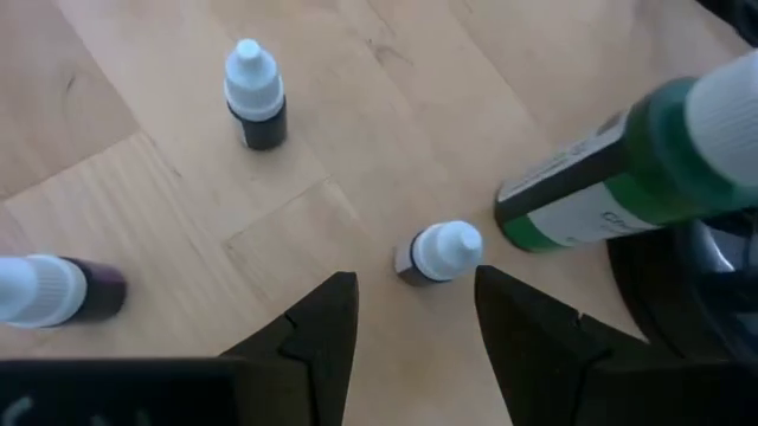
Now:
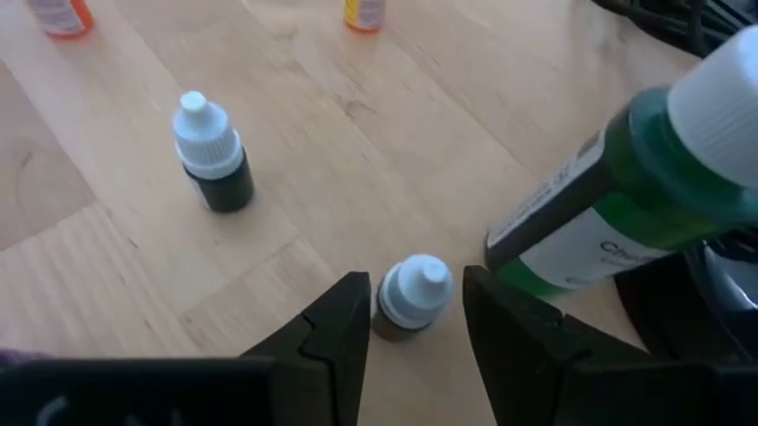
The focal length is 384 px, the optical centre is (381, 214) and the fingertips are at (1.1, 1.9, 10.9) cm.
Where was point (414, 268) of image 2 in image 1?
[451, 234]
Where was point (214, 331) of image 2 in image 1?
[253, 258]
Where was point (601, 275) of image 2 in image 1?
[598, 238]
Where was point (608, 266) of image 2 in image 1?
[605, 232]
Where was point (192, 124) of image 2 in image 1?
[244, 71]
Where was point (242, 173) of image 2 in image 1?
[280, 115]
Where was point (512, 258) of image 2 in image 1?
[520, 215]
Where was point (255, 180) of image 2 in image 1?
[289, 121]
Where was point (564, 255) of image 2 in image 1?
[569, 218]
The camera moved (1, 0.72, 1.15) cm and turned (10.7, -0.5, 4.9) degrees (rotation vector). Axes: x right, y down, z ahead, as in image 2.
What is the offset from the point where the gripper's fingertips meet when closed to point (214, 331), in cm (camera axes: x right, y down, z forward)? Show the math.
Same point in image 1: (253, 258)
Lens distortion: small
Without the rotation = (253, 258) rotated by (-10.7, 0.5, -4.9) degrees = (259, 344)
Shift in x = 259 - 214 = 45 px
Pixels from centre = 259 - 381 = -122 px
Depth = (focal length * move right - pixels from centre * move ahead) / shift = (384 * 1 - (-122) * 1.15) / 45 = (384 - (-140.3)) / 45 = 524.3 / 45 = 11.7 cm
Right of the camera = (x - centre x) * depth / focal length = (214 - 381) * 11.7 / 384 = -5.1 cm
Down from the camera = (y - centre y) * depth / focal length = (331 - 214) * 11.7 / 384 = 3.6 cm
Offset = (right, down, depth) - fingertips = (-5.1, 3.6, 11.7) - (1.1, 1.9, 10.9) = (-6.2, 1.7, 0.8) cm
Is that point where the fingertips would close? no
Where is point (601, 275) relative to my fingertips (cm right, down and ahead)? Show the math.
Same point in image 1: (598, 238)
Lens distortion: small
Without the rotation = (598, 238) rotated by (-10.7, 0.5, -4.9) degrees = (612, 292)
Shift in y = 292 - 275 = 17 px
Pixels from centre = 292 - 214 = 78 px
Depth = (focal length * move down - pixels from centre * move ahead) / shift = (384 * 0.72 - 78 * 1.15) / 17 = (276.48 - 89.7) / 17 = 186.78 / 17 = 11.0 cm
Right of the camera = (x - centre x) * depth / focal length = (601 - 381) * 11.0 / 384 = 6.3 cm
Down from the camera = (y - centre y) * depth / focal length = (275 - 214) * 11.0 / 384 = 1.7 cm
Offset = (right, down, depth) - fingertips = (6.3, 1.7, 11.0) - (1.1, 1.9, 10.9) = (5.2, -0.2, 0.1) cm
Is that point where the fingertips would close? no
